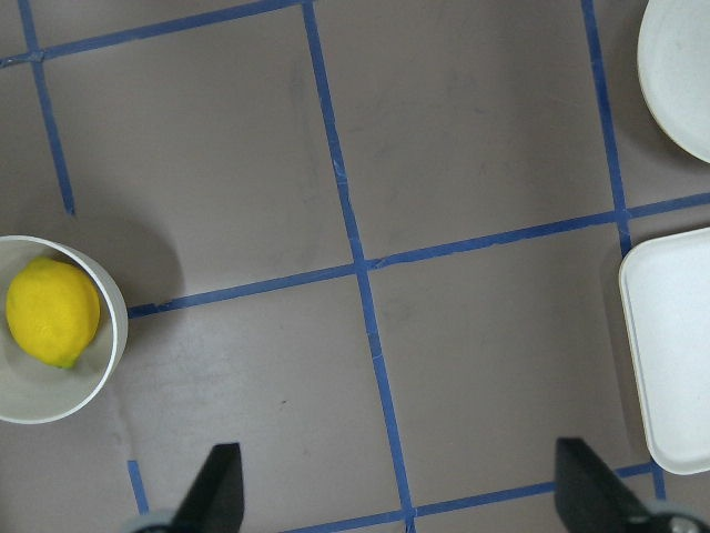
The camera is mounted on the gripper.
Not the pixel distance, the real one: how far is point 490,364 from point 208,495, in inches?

Around 15.3 in.

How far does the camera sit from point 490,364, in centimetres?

Around 47.2 cm.

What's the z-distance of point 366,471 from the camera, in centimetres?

Around 48.3 cm.

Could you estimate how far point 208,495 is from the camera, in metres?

Around 0.118 m.

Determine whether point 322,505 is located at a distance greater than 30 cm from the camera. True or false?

True.

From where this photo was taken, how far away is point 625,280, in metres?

Around 0.459 m.

